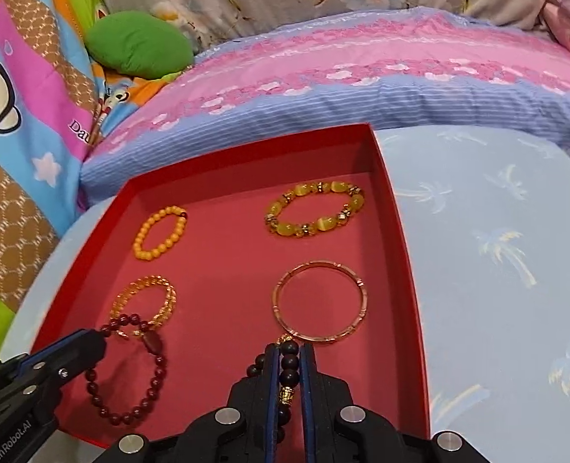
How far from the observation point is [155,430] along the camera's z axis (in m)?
0.14

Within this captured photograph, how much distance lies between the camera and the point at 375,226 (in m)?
0.21

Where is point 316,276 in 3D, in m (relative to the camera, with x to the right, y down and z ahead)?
(0.020, 0.029, 0.197)

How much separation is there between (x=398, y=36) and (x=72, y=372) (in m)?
0.81

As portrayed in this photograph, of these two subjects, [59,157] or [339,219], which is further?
[59,157]

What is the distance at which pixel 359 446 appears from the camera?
62 mm

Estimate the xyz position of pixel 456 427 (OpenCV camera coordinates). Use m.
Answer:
(0.081, 0.087, 0.107)

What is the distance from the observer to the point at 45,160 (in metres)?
0.38

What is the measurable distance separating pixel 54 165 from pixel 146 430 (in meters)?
0.45

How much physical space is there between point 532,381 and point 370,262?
0.403 ft

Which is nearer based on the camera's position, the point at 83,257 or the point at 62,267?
the point at 83,257

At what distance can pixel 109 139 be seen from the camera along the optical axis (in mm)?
530

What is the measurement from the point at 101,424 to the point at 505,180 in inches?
14.23

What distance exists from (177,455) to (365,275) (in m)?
0.15

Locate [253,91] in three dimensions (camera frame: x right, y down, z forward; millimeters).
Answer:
(-48, -216, 443)

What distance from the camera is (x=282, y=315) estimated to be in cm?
18.2

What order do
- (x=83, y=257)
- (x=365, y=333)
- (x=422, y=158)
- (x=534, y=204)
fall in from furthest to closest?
1. (x=422, y=158)
2. (x=83, y=257)
3. (x=534, y=204)
4. (x=365, y=333)

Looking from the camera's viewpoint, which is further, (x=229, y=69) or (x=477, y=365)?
(x=229, y=69)

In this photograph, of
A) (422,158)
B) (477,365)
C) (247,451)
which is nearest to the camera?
(247,451)

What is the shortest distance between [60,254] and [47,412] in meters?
0.35

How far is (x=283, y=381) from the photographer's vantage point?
0.370 feet

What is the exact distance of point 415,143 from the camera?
0.930 ft

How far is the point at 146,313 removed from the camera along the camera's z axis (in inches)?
8.47
